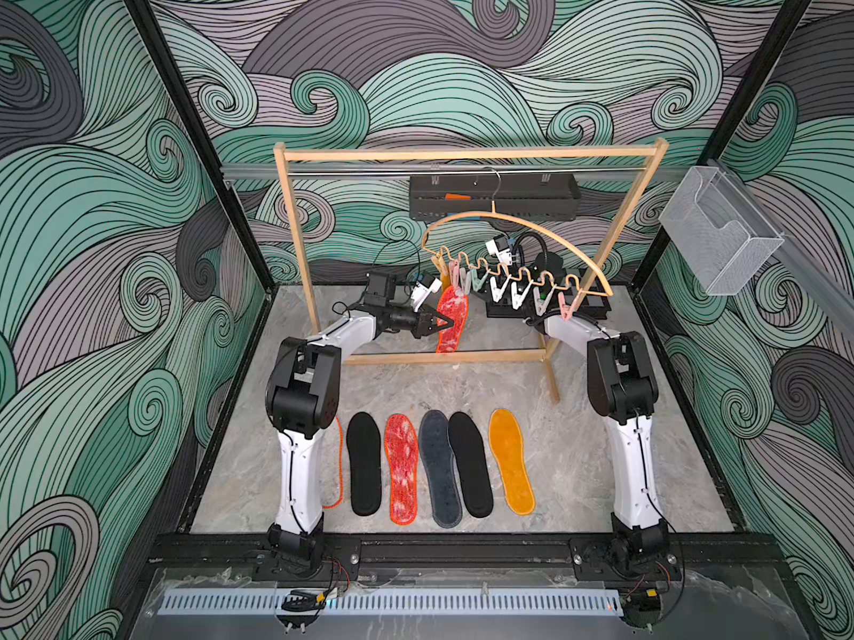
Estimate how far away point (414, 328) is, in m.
0.888
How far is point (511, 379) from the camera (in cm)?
101.8
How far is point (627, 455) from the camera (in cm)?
63.4
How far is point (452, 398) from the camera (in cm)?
98.0
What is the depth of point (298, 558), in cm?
64.7
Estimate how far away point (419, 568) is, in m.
0.741
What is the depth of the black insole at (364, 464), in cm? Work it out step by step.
Opposite edges: (364, 413), (364, 516)
Actual size: about 22.7 cm
Size in pixels = 516 - 413 = 103 px
Focal length: about 390 px
Distance from the camera = focal length * actual size / size in pixels = 390 * 22.7 / 103 = 86.0 cm
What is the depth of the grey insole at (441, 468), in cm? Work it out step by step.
Opposite edges: (431, 409), (451, 528)
Actual size: about 25.8 cm
Size in pixels = sqrt((451 - 431)^2 + (528 - 409)^2) = 121 px
Distance from the camera = focal length * actual size / size in pixels = 390 * 25.8 / 121 = 83.2 cm
